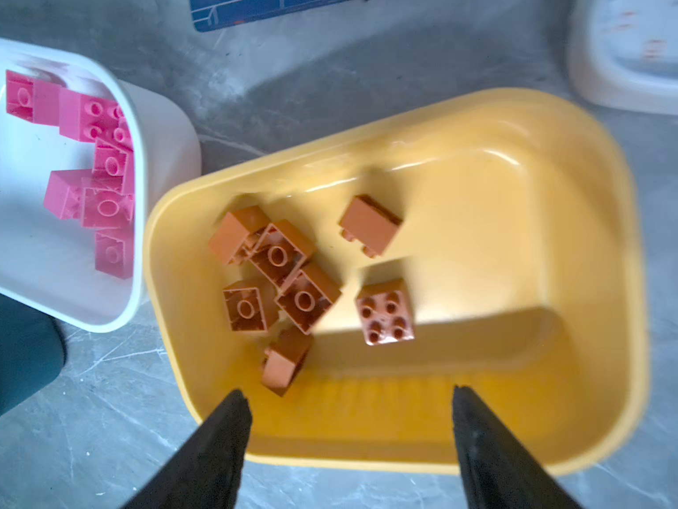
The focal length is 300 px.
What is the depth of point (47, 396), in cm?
34.8
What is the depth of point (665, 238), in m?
0.161
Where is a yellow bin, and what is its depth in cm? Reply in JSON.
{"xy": [500, 172], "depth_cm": 17.5}
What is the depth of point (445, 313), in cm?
20.0
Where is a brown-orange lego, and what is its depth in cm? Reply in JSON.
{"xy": [370, 224], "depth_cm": 17.1}
